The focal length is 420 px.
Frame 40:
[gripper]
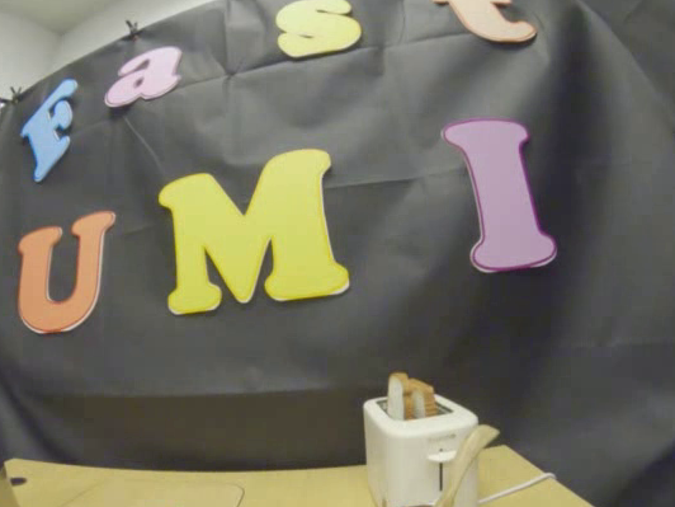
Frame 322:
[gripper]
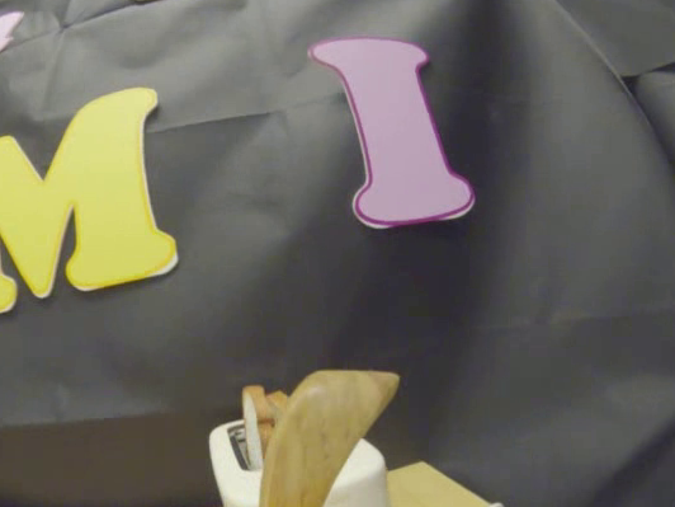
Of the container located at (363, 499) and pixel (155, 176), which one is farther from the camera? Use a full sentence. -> Of pixel (155, 176) and the container located at (363, 499), the camera is farther from pixel (155, 176).
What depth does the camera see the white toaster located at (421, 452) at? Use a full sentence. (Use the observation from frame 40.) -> The distance between the lens and the white toaster located at (421, 452) is 41.4 centimetres.
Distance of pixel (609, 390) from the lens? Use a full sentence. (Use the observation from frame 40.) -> The depth at pixel (609, 390) is 59.2 centimetres.
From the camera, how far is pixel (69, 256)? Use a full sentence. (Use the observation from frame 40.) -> The distance from the camera to pixel (69, 256) is 84.4 centimetres.
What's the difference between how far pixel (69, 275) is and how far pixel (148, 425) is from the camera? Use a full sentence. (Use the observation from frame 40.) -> The distance from the camera to pixel (69, 275) exceeds that to pixel (148, 425) by 12.6 centimetres.
